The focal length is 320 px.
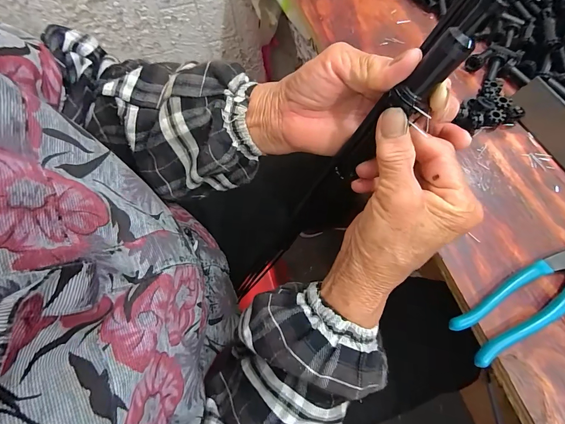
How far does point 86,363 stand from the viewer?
0.546 ft

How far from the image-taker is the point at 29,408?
14.3 centimetres

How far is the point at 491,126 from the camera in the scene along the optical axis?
31.9 centimetres

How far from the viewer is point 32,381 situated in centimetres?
14.9

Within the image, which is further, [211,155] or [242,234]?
[242,234]

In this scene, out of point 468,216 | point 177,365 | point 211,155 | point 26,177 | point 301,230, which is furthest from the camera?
point 301,230

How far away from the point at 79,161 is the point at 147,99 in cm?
8.2

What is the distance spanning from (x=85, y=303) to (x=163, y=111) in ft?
0.491

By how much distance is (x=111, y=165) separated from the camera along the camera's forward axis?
220mm

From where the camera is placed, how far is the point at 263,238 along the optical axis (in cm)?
55.6

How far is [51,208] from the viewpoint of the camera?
17.7cm

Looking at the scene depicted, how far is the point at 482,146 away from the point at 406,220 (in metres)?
0.195

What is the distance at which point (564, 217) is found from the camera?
281mm

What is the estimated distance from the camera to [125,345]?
0.179m

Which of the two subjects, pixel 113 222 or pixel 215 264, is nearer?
pixel 113 222

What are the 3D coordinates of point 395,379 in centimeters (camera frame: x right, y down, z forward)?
(14.4, 21.1, 40.3)

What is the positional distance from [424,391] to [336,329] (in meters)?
0.266

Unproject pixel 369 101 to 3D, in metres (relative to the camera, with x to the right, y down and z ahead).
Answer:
(0.067, -0.085, 0.238)

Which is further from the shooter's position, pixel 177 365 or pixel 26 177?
pixel 177 365

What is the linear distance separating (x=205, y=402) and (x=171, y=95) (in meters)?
0.232

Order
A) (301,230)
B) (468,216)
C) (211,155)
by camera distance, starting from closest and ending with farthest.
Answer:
(468,216)
(211,155)
(301,230)

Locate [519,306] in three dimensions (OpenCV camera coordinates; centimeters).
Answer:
(19.5, 7.8, 25.3)

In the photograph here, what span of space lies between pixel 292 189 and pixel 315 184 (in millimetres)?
42
